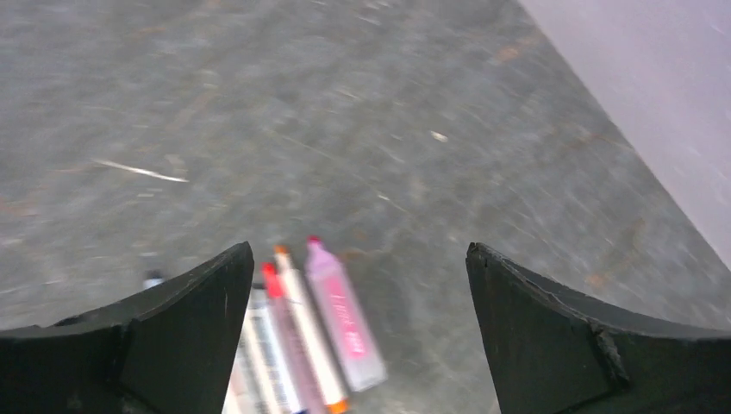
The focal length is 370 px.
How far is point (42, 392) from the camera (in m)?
0.055
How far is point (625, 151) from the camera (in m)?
0.306
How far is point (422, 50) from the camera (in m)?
0.331
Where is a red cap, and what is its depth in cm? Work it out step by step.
Position in the image: (272, 285)
Endpoints: (266, 263), (276, 297)
Apparent span = √((276 − 266)² + (297 − 263)²) = 35 px
Real span ≈ 2.4 cm
Distance = focal length × real span ÷ apparent span = 370 × 2.4 ÷ 35 = 25.4 cm
